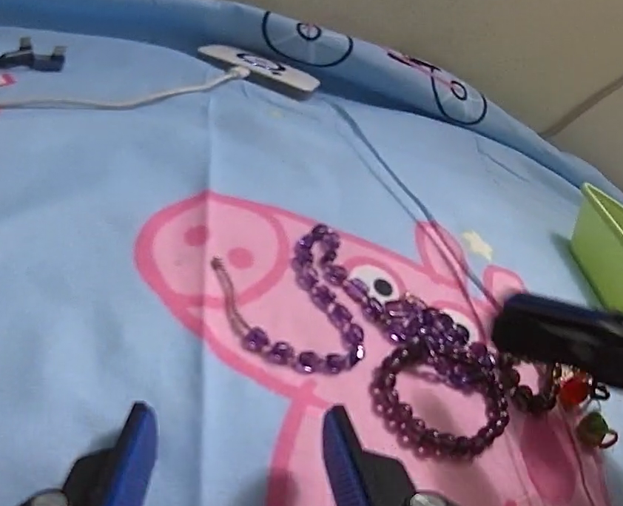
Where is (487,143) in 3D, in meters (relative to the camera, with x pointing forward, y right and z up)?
(0.427, 0.179, 0.112)

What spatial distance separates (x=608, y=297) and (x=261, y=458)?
310mm

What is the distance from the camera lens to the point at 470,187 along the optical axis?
343mm

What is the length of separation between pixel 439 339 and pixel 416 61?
0.313 m

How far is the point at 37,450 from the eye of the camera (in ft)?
0.314

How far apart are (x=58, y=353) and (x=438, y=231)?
0.214 meters

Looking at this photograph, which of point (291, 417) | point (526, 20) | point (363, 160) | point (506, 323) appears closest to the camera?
point (291, 417)

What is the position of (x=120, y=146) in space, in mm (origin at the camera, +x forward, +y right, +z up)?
(209, -92, 55)

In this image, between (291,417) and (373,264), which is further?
(373,264)

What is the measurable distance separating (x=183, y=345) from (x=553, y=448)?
0.167 metres

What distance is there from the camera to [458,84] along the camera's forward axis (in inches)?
16.49

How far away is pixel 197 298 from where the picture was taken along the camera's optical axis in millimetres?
158

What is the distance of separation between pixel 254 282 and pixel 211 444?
0.070 meters

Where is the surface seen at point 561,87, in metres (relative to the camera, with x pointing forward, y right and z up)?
(0.455, 0.298, 0.199)

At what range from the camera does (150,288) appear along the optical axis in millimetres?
152

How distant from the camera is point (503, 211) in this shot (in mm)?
338

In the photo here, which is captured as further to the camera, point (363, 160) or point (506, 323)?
point (363, 160)

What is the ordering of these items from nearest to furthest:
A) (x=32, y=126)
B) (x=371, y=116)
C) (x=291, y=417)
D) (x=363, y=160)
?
(x=291, y=417) < (x=32, y=126) < (x=363, y=160) < (x=371, y=116)

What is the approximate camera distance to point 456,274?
237mm

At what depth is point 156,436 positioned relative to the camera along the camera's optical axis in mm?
108

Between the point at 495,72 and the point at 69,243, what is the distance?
448mm

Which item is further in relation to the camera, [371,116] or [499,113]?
[499,113]

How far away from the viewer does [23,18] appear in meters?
0.287
